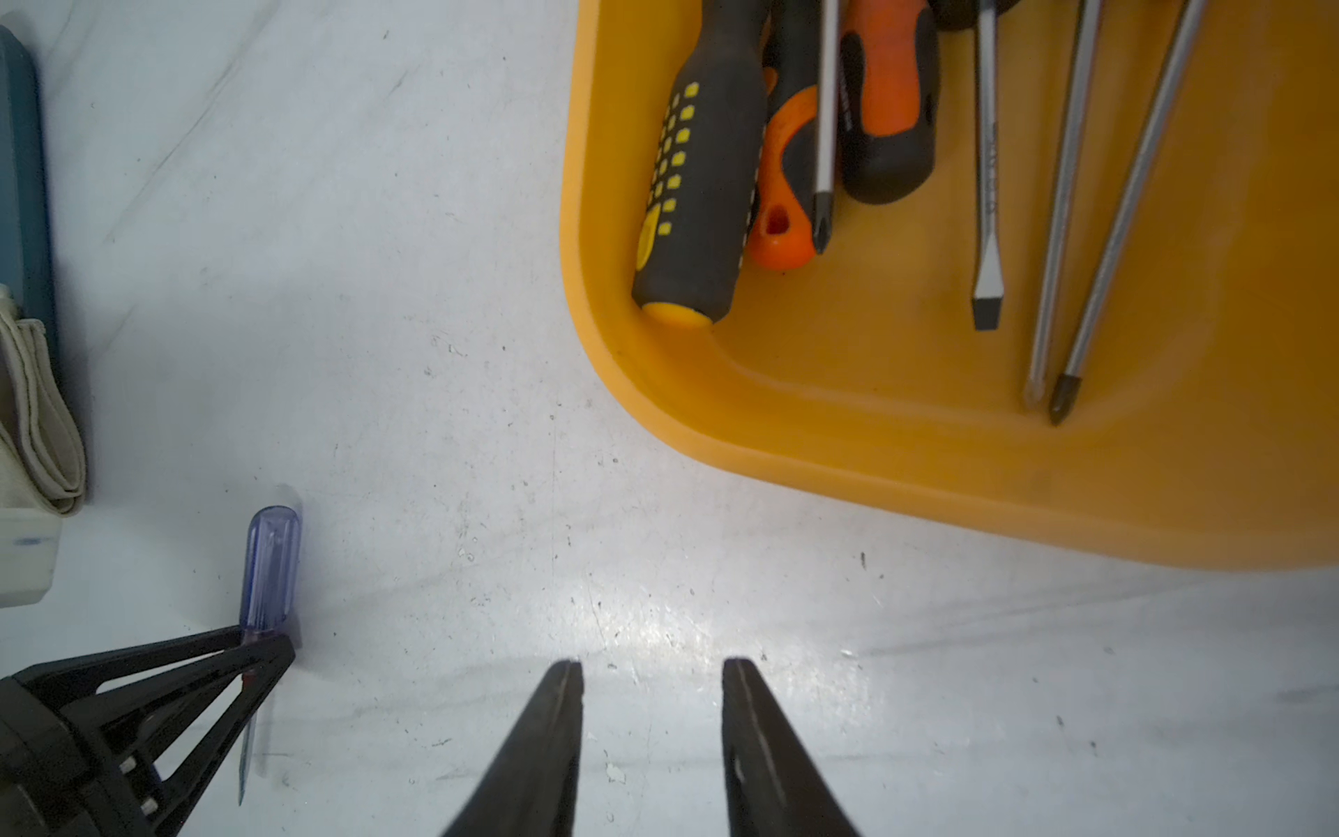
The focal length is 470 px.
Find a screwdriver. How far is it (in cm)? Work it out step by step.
Position in the image: (704, 178)
Edge pixels: (657, 150), (757, 170)
Apparent size = √((757 - 657)² + (170 - 150)²) = 102 px
Physical size ≈ 2.6 cm
Depth = focal length · physical size / apparent size = 470 · 2.6 / 102 = 12.0 cm
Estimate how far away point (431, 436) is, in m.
0.211
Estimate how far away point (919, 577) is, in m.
0.146
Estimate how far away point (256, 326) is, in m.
0.249
